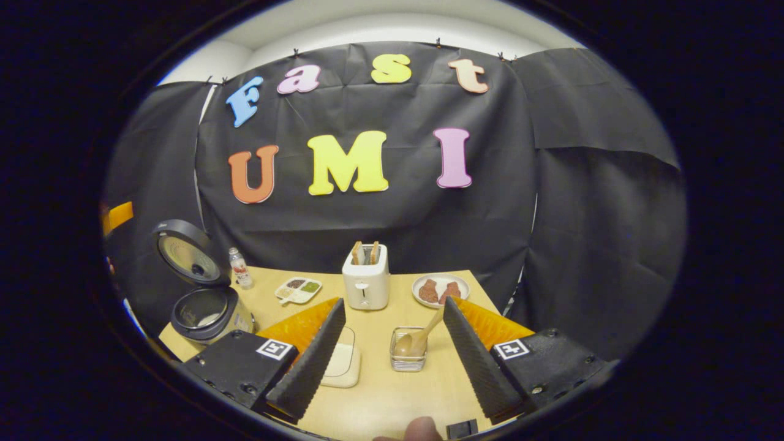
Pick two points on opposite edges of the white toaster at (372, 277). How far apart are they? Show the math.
Physical size ≈ 12.8 cm
Edges: (344, 280), (389, 276)
Size in pixels = √((389 − 344)² + (280 − 276)²) = 45 px
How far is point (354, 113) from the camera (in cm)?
73.4
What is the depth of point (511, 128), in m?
0.727
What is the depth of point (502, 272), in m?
0.914
